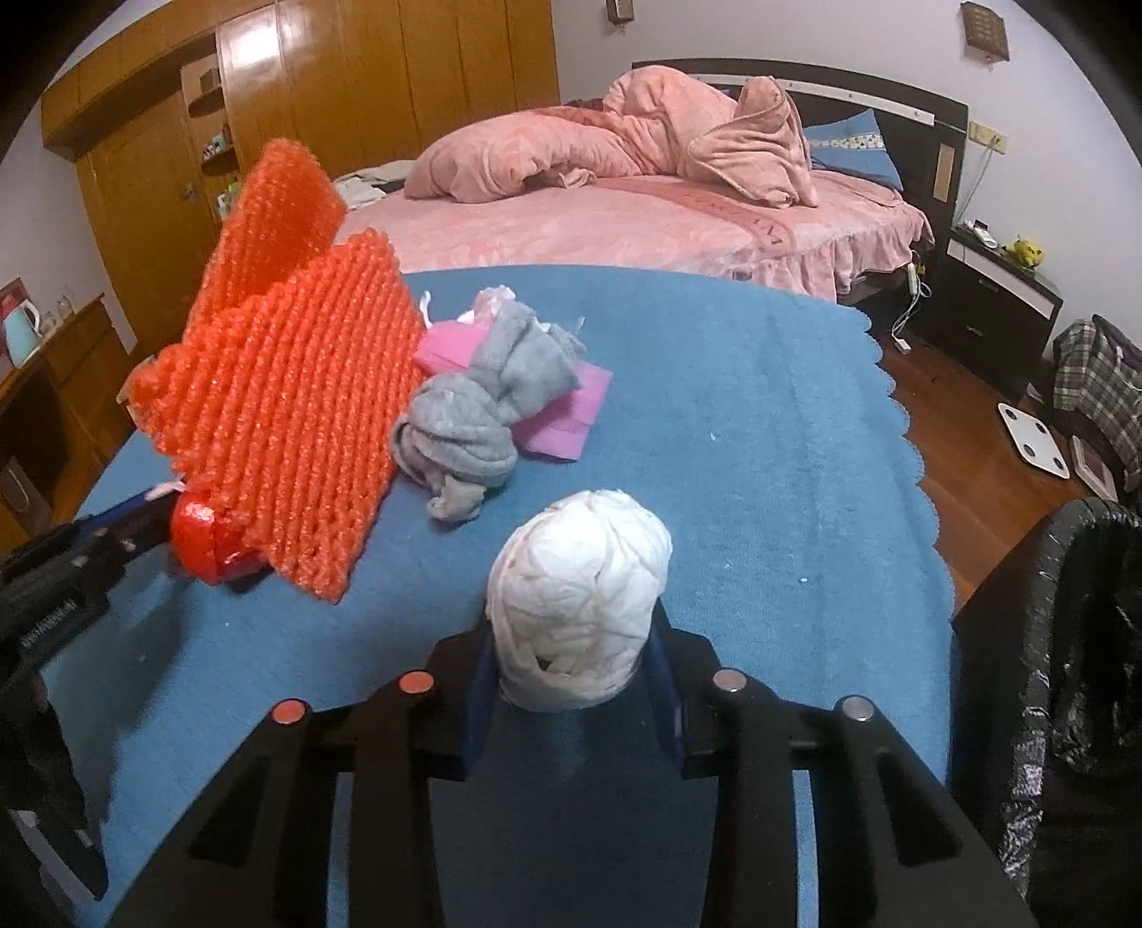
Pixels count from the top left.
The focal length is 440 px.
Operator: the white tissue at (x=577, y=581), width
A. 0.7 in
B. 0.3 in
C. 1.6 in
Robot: C
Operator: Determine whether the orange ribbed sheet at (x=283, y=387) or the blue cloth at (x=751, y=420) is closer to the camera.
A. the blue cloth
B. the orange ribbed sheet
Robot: B
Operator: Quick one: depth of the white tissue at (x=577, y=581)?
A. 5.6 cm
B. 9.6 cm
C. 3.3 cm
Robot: B
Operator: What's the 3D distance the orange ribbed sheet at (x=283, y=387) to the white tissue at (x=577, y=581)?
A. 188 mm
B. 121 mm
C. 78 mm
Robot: B
